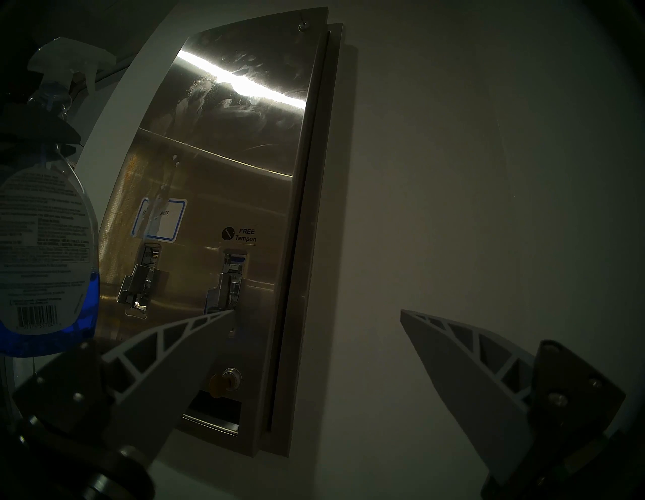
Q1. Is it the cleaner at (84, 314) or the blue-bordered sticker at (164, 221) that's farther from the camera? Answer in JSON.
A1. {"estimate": "blue-bordered sticker"}

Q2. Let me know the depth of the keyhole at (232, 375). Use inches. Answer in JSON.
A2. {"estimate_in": 9.2}

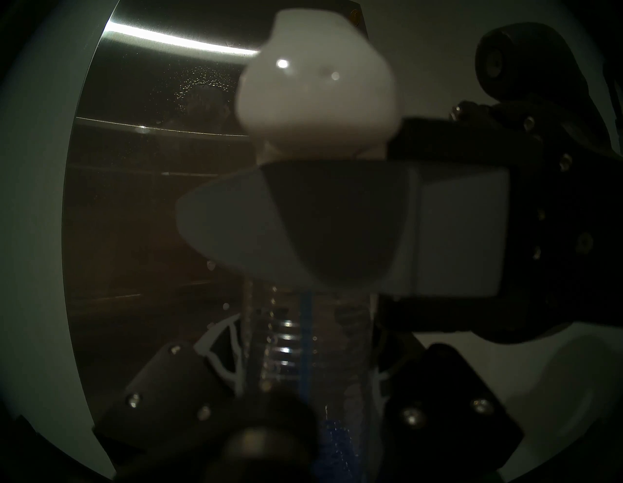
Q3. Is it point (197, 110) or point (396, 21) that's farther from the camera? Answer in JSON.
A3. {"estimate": "point (396, 21)"}

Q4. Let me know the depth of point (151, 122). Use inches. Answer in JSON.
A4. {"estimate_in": 6.7}

